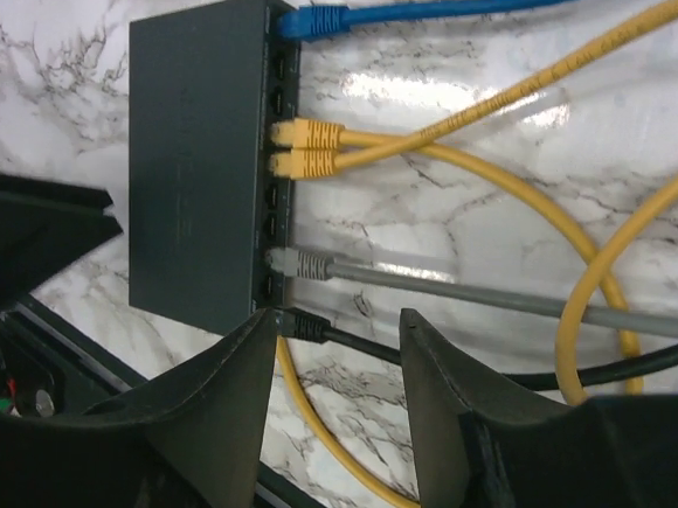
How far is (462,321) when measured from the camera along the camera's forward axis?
195 millimetres

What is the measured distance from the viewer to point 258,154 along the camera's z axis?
206 millimetres

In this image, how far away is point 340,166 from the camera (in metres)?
0.194

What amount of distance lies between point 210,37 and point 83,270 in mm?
229

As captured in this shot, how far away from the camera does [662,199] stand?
5.69 inches

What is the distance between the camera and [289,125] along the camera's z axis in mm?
205

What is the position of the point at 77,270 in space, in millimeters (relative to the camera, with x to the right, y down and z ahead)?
(-206, 13, 366)

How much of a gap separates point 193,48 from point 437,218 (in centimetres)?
14.4

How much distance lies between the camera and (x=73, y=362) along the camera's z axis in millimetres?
393

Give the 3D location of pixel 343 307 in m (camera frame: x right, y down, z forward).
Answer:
(0.002, 0.027, 0.228)

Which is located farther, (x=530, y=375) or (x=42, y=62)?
(x=42, y=62)

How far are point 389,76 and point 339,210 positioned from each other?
0.065 metres

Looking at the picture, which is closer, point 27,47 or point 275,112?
point 275,112

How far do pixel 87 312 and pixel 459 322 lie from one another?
305 millimetres

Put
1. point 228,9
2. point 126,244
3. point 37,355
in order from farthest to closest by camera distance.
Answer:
point 37,355, point 126,244, point 228,9

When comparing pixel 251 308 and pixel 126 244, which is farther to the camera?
pixel 126 244

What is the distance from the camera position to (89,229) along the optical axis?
24.9 centimetres

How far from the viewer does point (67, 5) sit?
322mm

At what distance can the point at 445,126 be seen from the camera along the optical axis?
0.170 m

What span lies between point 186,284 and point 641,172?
0.207 metres

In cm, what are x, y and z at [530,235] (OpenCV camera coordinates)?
(7.4, -0.7, 17.5)

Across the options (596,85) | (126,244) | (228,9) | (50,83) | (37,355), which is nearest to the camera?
(596,85)
